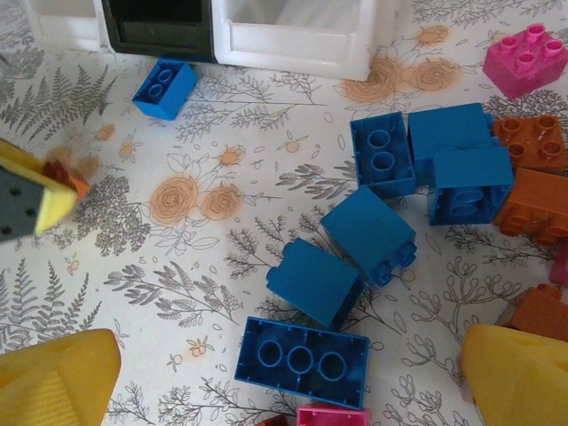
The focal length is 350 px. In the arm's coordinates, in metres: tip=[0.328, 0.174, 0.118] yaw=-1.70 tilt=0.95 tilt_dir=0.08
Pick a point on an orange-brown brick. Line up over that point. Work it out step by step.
Orange-brown brick: pixel (535, 208)
Spot straight below the gripper: (340, 364)
Offset right in the picture ≈ 0.098 m
Offset up in the picture ≈ 0.061 m
Picture right, in the arm's axes = (cos(yaw), sin(yaw)) = (cos(-1.70), sin(-1.70)) = (-0.129, -0.992)
Picture up, in the arm's axes = (-sin(yaw), cos(yaw)) = (0.992, -0.129)
Move = offset right · picture right + offset up · picture up = 0.098 · (-0.129, -0.992) + 0.061 · (0.992, -0.129) = (0.048, -0.105) m
Goal = tip + move = (0.328, 0.174) + (0.048, -0.105) = (0.376, 0.069) m
Length of the move = √(0.048² + (-0.105)²) = 0.115 m
Lined up before moving (within 0.02 m)? 0.115 ≥ 0.02, so no
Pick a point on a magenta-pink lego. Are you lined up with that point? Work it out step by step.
Magenta-pink lego: pixel (529, 59)
Spot straight below the gripper: (340, 364)
Offset right in the picture ≈ 0.127 m
Offset up in the picture ≈ 0.158 m
Picture right, in the arm's axes = (cos(yaw), sin(yaw)) = (cos(-1.70), sin(-1.70)) = (-0.129, -0.992)
Picture up, in the arm's axes = (-sin(yaw), cos(yaw)) = (0.992, -0.129)
Move = offset right · picture right + offset up · picture up = 0.127 · (-0.129, -0.992) + 0.158 · (0.992, -0.129) = (0.140, -0.146) m
Goal = tip + move = (0.328, 0.174) + (0.140, -0.146) = (0.468, 0.028) m
Length of the move = √(0.140² + (-0.146)²) = 0.202 m
Lined up (within 0.02 m)? 0.202 ≥ 0.02, so no
